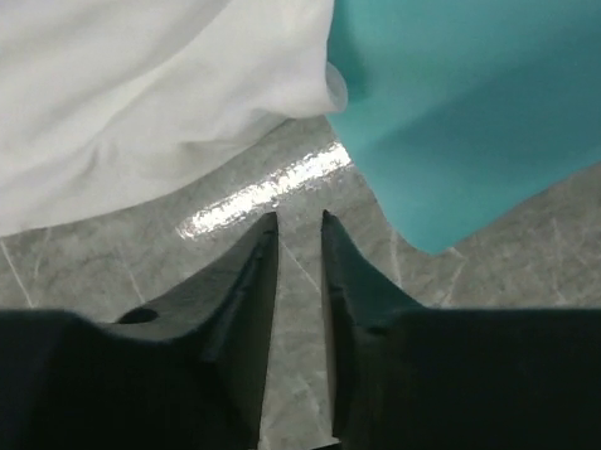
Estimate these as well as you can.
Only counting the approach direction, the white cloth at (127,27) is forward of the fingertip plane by 0.095 meters.
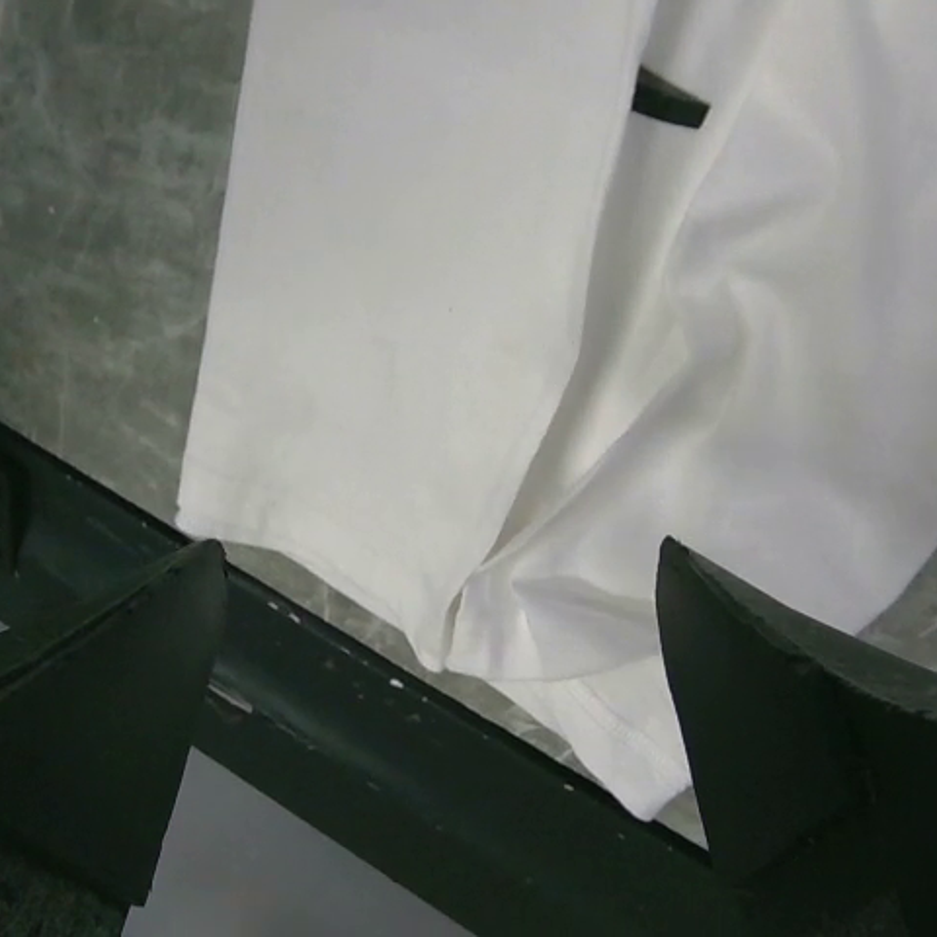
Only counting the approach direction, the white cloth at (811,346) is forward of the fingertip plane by 0.071 meters.
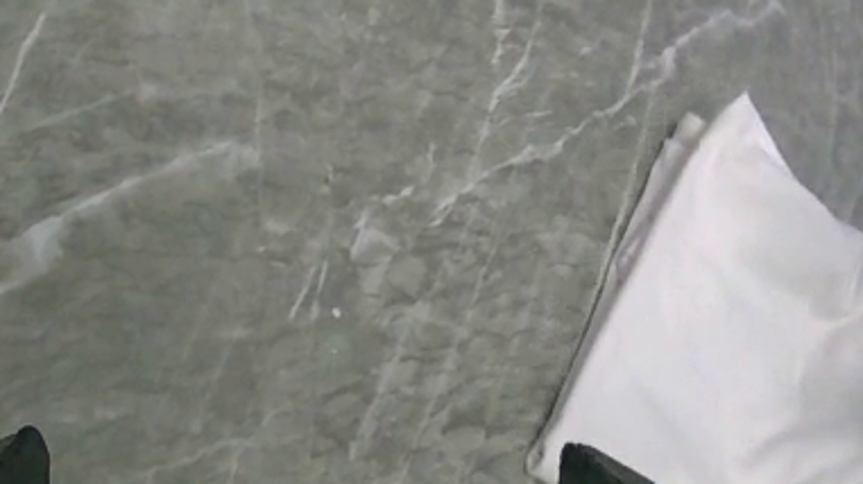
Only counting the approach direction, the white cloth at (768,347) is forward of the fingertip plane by 0.241 meters.
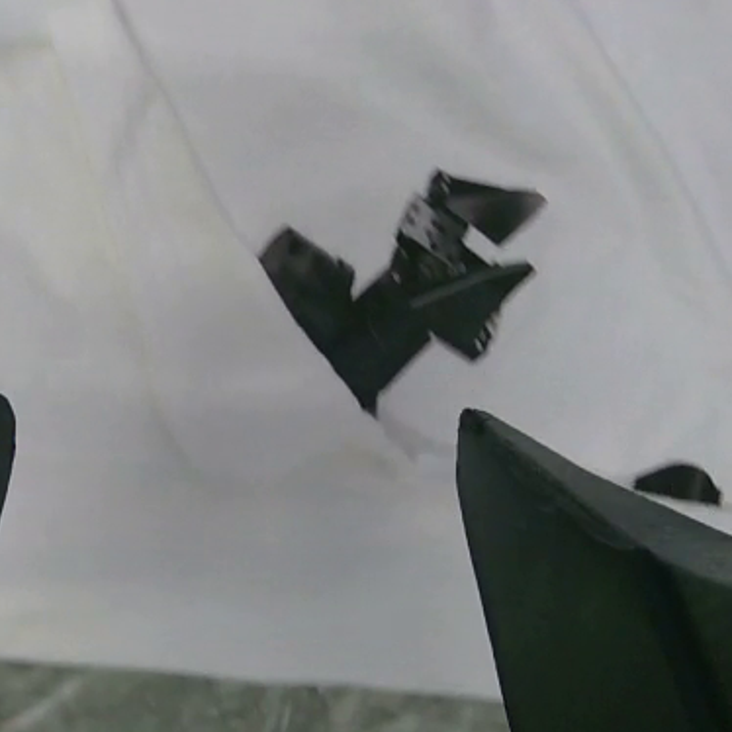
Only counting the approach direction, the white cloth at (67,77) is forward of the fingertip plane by 0.161 meters.
